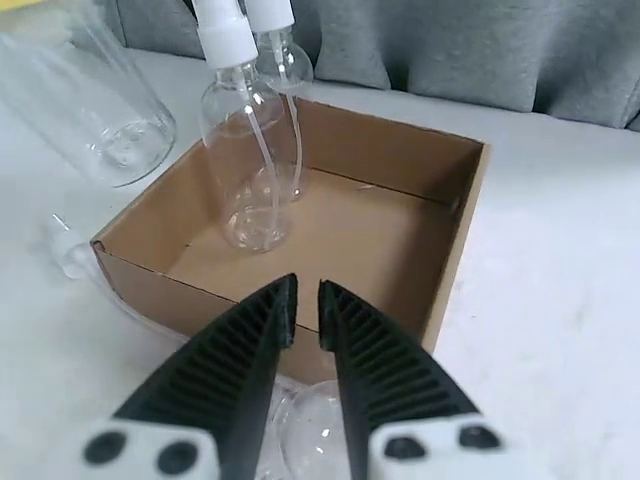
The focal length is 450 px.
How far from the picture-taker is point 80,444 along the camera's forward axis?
0.07 m

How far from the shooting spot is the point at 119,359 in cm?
23.6

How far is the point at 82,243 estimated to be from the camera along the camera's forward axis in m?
0.30

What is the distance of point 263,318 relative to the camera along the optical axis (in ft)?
0.39

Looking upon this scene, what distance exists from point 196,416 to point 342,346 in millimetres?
38

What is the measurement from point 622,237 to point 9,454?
1.250 feet

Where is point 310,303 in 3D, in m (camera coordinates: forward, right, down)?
(0.264, -0.011, 0.037)

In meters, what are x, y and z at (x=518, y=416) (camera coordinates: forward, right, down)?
(0.224, 0.094, 0.087)

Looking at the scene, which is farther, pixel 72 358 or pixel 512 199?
pixel 512 199

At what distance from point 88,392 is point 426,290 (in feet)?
0.62

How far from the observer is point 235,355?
10.2 cm

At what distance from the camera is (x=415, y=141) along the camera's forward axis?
295mm

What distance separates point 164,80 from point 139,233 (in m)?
0.28

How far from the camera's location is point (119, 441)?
73mm

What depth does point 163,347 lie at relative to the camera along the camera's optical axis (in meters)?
0.24

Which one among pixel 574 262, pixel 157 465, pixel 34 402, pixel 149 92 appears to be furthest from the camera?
pixel 149 92

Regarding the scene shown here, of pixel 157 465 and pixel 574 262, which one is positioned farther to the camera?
pixel 574 262

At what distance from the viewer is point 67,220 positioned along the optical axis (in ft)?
1.05

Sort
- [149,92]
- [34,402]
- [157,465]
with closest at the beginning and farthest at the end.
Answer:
[157,465] < [34,402] < [149,92]

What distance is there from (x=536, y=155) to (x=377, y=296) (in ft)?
0.68

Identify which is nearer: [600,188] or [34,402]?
[34,402]

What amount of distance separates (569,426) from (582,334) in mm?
61

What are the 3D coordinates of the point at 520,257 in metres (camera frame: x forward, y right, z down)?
(0.300, 0.127, 0.011)
